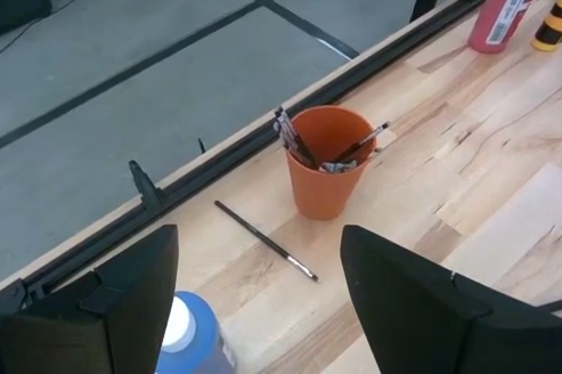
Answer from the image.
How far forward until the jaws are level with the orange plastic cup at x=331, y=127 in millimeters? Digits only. 263
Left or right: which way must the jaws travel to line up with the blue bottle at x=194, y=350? left
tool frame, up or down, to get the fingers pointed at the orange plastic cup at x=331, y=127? down
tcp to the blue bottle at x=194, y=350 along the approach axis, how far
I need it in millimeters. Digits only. 69
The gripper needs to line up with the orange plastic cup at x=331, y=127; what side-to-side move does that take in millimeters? right by 85
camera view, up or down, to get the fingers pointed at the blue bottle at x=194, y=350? down
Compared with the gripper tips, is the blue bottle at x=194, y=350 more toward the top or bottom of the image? bottom
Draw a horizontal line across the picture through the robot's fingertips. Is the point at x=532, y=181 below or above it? above
